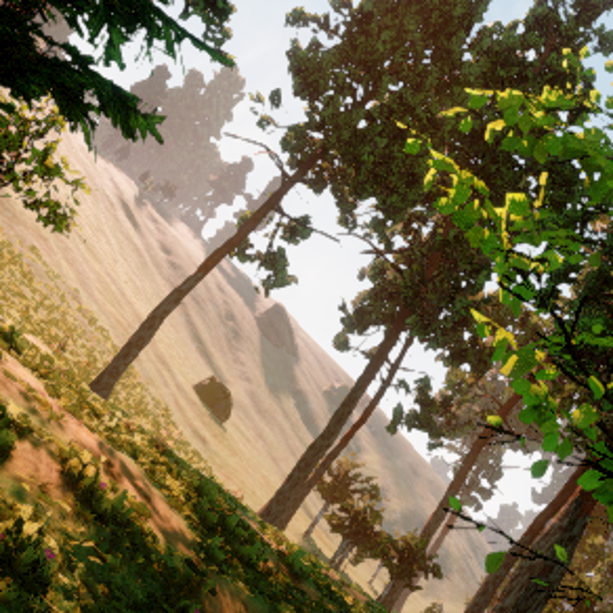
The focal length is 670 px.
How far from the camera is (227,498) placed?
700 inches

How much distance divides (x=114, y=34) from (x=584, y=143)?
5.59 meters

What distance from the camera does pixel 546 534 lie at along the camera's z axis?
2815 centimetres

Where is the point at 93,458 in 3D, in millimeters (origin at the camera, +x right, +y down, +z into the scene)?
(-3186, 2287, 9540)

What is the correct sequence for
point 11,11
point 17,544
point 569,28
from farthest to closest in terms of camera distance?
point 569,28, point 17,544, point 11,11

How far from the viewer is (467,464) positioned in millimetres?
43015

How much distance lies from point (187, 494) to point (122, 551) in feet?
16.3

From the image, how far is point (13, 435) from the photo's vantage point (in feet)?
25.3

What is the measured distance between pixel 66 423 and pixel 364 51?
21.7 meters

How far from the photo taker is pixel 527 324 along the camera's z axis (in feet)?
151

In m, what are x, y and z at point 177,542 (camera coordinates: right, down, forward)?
(-1.97, 3.61, 9.68)

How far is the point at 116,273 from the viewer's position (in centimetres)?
5771

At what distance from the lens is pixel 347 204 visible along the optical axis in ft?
103

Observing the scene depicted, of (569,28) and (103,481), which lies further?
(569,28)

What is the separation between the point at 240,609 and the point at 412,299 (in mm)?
19345

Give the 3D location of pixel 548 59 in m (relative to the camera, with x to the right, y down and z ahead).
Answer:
(11.28, -11.36, 35.04)

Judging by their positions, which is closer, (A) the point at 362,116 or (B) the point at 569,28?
(A) the point at 362,116

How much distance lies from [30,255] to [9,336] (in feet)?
82.7

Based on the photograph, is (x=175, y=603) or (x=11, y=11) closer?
(x=11, y=11)

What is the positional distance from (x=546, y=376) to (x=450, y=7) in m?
25.0

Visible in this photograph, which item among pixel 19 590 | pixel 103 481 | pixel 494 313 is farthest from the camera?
pixel 494 313

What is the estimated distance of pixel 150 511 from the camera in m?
9.62

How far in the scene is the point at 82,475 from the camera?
8.54 meters
